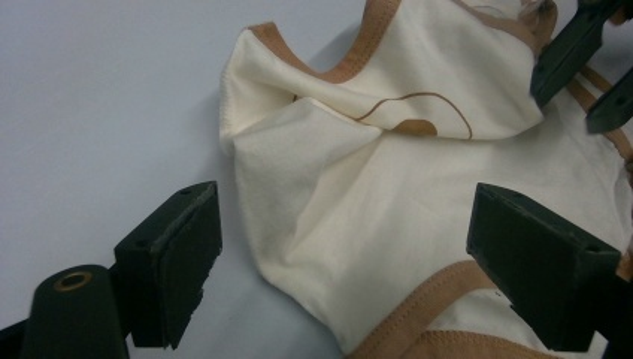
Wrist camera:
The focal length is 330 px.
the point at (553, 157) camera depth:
18.0cm
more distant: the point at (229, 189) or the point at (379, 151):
The point at (379, 151)
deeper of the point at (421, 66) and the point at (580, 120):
The point at (580, 120)
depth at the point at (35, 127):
15.4cm
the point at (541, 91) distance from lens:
16.0cm
